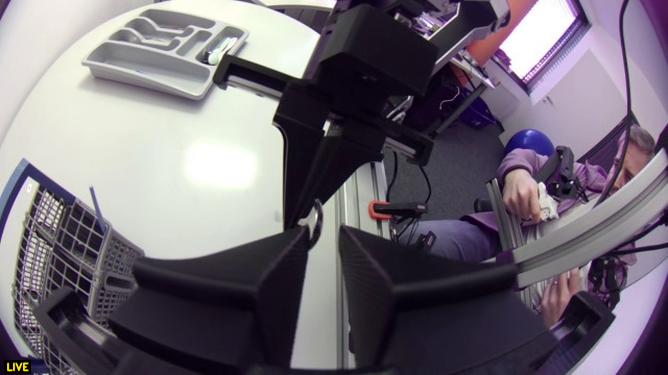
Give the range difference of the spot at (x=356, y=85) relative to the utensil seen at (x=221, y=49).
About -1.1 feet.
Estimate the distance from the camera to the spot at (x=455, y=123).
About 7.2 feet.
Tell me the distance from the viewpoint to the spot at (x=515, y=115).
About 8.6 feet.
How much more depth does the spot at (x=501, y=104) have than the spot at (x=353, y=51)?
About 8.2 feet.
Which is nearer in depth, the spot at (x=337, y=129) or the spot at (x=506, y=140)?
The spot at (x=337, y=129).
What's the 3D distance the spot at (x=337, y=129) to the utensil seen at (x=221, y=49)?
About 1.6 feet.
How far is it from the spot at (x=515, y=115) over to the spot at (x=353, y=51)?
About 12.8 feet.
